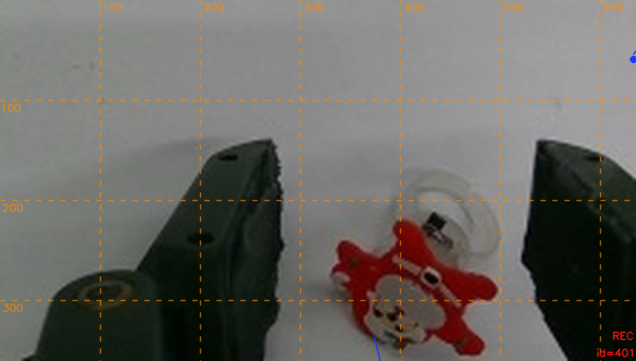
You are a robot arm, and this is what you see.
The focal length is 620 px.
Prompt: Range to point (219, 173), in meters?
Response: The photo places point (219, 173) at a depth of 0.089 m.

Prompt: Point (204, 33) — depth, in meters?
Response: The estimated depth of point (204, 33) from the camera is 0.121 m.

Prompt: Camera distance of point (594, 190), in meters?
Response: By my estimate, point (594, 190) is 0.082 m from the camera.

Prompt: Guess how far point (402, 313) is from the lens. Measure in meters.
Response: Point (402, 313) is at a depth of 0.105 m.

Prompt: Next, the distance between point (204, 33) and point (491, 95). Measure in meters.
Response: The straight-line distance between point (204, 33) and point (491, 95) is 0.062 m.

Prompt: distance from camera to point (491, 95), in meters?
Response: Point (491, 95) appears at a camera distance of 0.135 m.

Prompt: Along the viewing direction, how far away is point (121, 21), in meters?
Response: Relative to the camera, point (121, 21) sits at a depth of 0.117 m.

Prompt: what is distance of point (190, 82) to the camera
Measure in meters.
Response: In this image, the depth of point (190, 82) is roughly 0.118 m.

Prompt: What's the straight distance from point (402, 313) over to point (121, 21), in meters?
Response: A string stretched from point (402, 313) to point (121, 21) would measure 0.073 m.

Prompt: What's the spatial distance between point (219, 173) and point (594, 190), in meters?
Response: The straight-line distance between point (219, 173) and point (594, 190) is 0.052 m.

